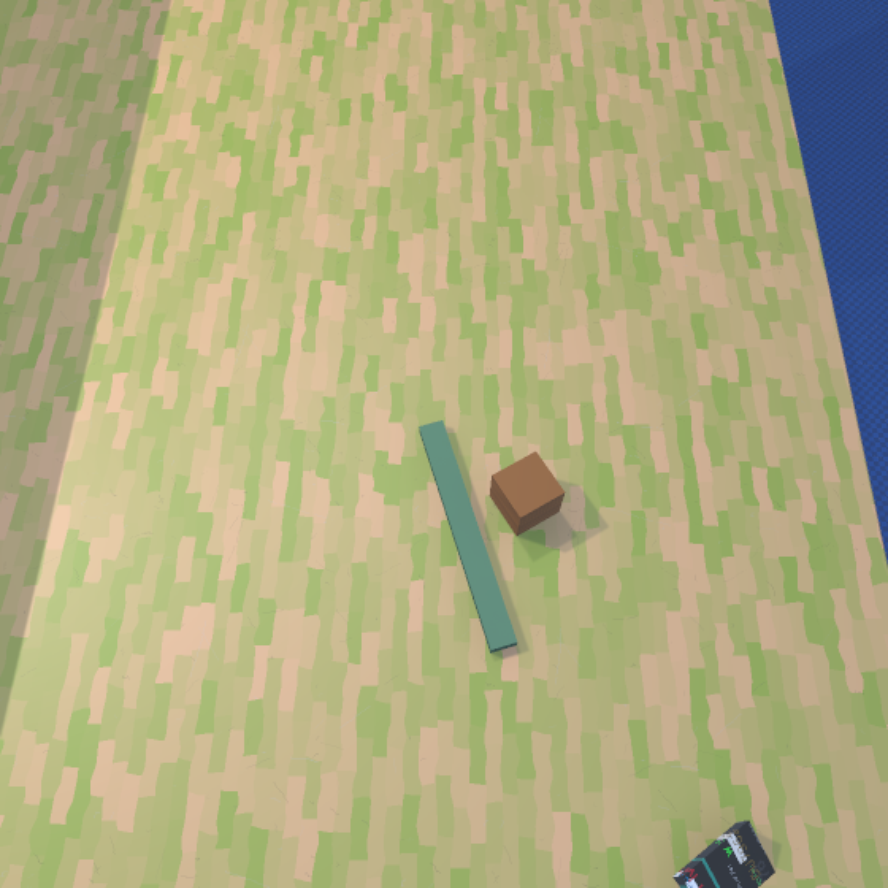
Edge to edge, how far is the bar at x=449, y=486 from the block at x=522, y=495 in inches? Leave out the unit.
0.8
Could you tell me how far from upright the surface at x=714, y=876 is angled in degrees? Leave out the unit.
54
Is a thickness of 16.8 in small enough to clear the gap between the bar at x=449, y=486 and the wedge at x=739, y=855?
no
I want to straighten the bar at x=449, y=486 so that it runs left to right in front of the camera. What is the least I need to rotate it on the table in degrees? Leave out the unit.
73
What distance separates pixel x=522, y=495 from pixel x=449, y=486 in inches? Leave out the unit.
2.8
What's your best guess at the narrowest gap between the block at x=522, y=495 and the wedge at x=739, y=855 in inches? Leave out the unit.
10.7
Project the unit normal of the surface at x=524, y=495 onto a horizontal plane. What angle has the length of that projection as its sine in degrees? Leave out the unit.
0
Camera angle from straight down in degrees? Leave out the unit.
26
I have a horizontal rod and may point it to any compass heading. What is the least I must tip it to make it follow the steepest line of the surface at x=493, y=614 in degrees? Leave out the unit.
0
